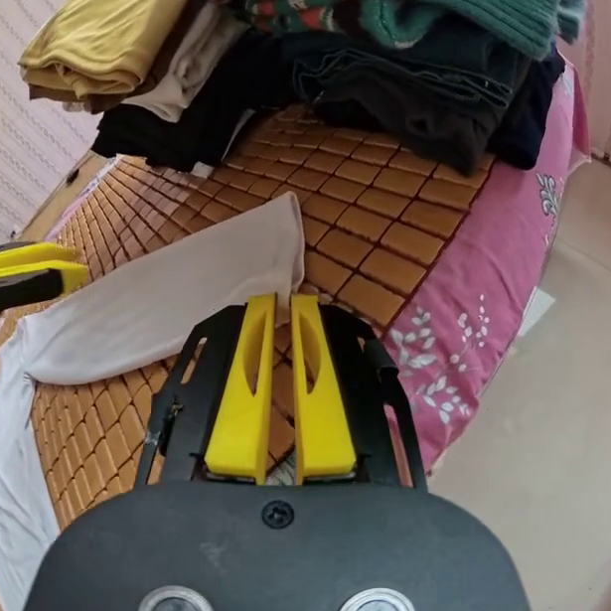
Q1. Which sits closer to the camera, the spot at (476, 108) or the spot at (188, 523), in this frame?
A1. spot at (188, 523)

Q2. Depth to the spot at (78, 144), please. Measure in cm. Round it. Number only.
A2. 118

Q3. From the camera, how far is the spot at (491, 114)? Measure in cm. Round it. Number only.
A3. 20

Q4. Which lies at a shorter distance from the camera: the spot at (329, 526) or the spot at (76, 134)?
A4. spot at (329, 526)

